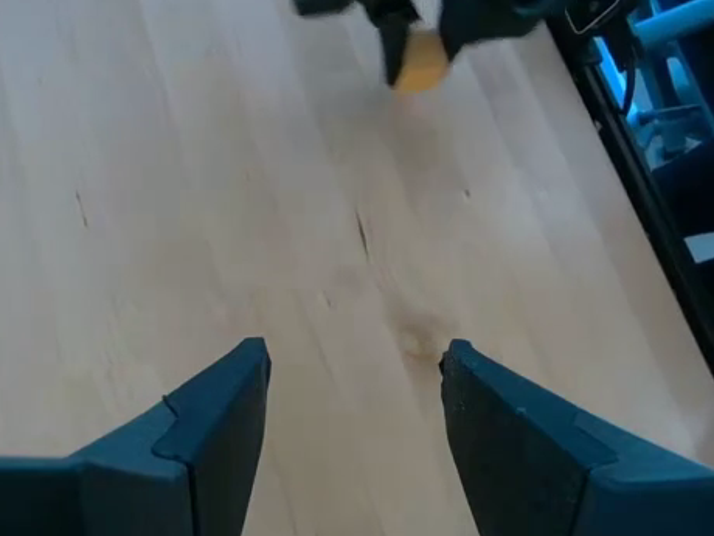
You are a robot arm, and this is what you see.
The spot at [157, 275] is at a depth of 28.8 centimetres.
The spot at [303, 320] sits 30.6 centimetres from the camera.
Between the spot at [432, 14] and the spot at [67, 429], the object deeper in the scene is the spot at [432, 14].
